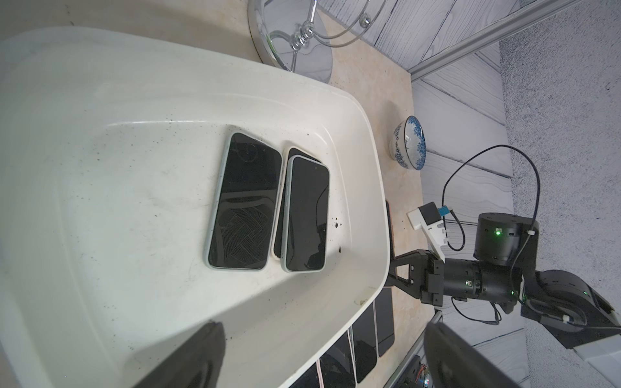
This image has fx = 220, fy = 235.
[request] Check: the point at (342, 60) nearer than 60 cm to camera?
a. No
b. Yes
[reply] b.
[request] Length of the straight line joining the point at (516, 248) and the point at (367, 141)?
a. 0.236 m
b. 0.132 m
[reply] a.
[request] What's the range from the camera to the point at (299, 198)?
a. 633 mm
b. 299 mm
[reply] b.
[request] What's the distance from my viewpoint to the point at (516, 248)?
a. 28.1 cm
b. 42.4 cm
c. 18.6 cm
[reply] a.
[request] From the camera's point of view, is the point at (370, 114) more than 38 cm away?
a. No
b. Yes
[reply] b.
